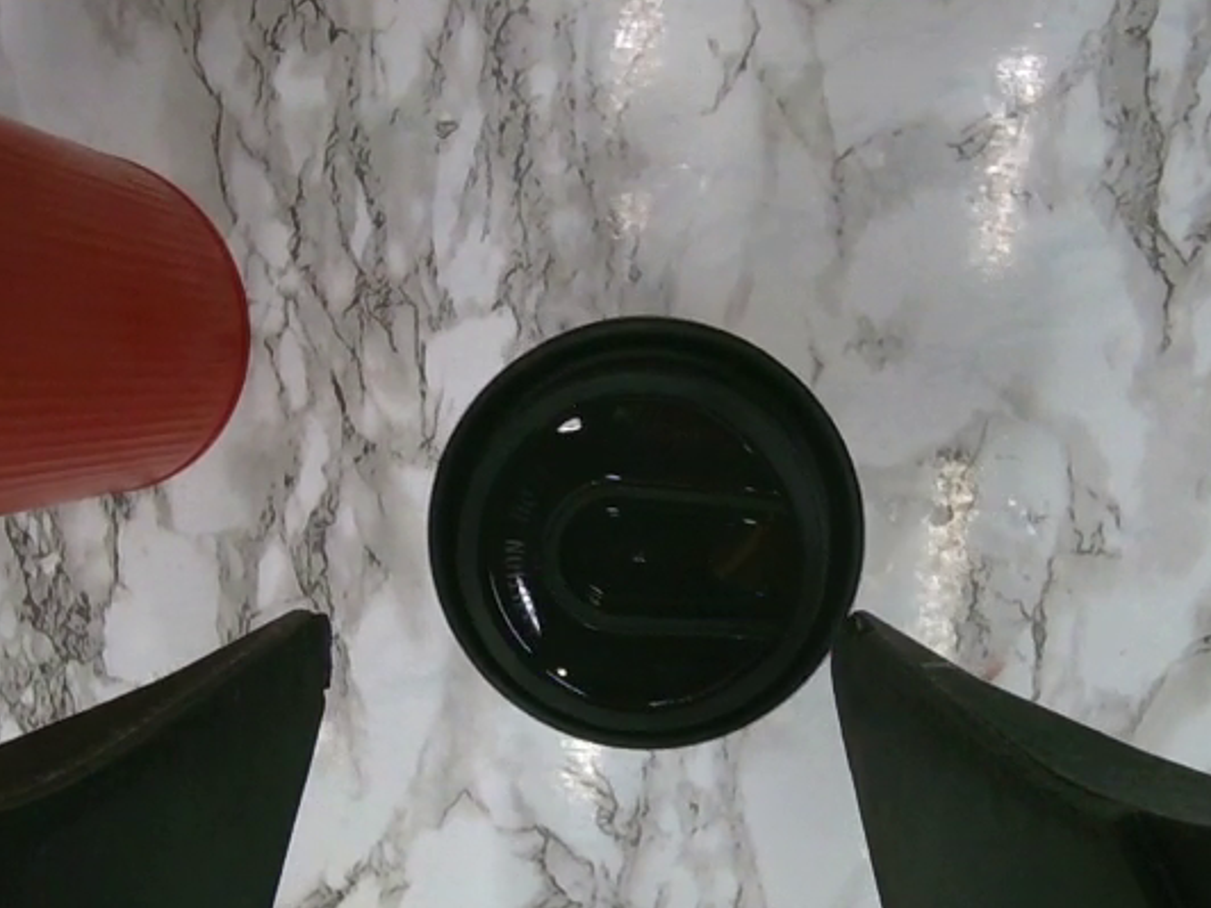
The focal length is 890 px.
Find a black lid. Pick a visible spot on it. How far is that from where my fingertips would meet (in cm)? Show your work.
Where the fingertips would meet: at (577, 635), depth ≈ 14.9 cm
Black lid: at (647, 513), depth ≈ 16.8 cm
Ahead = object depth − fingertip depth = 16.8 − 14.9 = 1.9 cm
Right of the fingertips ≈ 1.2 cm
Down from the fingertips ≈ -2.1 cm
Straight-line distance = √(ahead² + right² + down²) = √(1.9² + 1.2² + (-2.1)²) = 3.1 cm
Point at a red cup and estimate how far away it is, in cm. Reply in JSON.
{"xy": [67, 328], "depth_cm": 20.1}
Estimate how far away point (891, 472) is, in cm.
26.6
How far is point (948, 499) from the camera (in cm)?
26.6
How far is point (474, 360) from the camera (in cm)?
27.2
